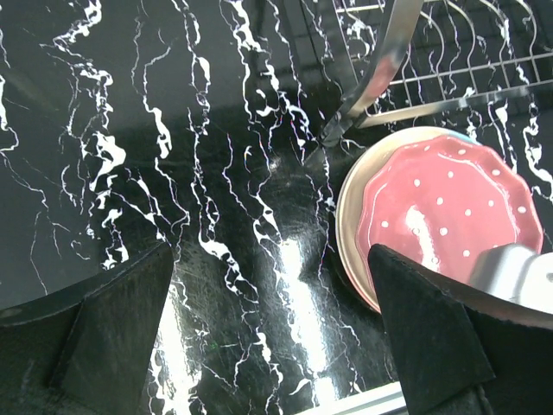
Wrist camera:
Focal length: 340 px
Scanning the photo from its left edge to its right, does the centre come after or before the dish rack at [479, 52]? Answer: before
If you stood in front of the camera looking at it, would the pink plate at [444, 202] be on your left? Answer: yes
